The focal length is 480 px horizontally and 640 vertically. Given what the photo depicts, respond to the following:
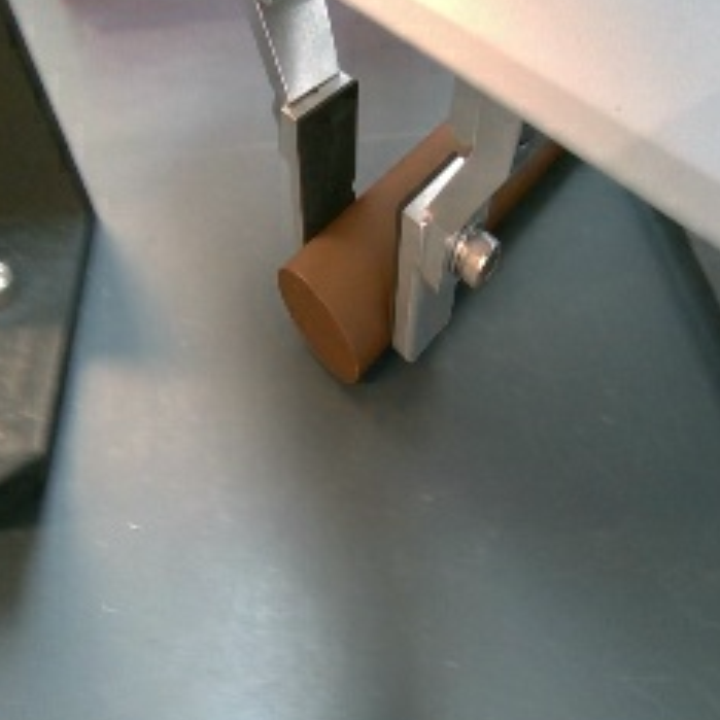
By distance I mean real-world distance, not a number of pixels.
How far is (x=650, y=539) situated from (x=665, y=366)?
0.153ft

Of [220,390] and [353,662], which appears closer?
[353,662]

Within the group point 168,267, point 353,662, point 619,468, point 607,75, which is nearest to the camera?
point 607,75

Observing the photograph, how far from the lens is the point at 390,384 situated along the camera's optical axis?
149 mm

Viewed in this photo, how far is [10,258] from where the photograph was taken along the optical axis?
0.16m

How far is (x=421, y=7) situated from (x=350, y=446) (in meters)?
0.09

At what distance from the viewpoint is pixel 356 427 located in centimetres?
14.2

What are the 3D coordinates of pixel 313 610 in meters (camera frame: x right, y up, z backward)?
(-0.012, -0.047, -0.120)

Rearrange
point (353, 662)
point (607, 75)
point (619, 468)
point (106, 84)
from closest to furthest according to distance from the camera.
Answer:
1. point (607, 75)
2. point (353, 662)
3. point (619, 468)
4. point (106, 84)

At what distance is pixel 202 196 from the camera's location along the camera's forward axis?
18.1 cm

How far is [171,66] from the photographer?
21.7cm

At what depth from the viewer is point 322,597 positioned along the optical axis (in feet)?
0.40

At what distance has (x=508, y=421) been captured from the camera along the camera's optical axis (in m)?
0.14

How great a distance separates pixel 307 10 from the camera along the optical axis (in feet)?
0.42

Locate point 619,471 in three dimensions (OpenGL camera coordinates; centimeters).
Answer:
(7.4, -2.4, -13.9)

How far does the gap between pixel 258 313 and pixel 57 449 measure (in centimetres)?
6.6

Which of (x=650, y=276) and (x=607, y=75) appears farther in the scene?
(x=650, y=276)

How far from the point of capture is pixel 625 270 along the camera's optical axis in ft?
0.56

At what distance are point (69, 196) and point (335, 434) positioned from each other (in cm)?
11.1

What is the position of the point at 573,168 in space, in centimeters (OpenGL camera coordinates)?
(8.5, 5.7, -19.5)

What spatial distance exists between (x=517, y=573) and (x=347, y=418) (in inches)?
2.20

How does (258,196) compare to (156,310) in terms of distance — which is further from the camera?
(258,196)

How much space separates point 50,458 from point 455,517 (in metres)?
0.11
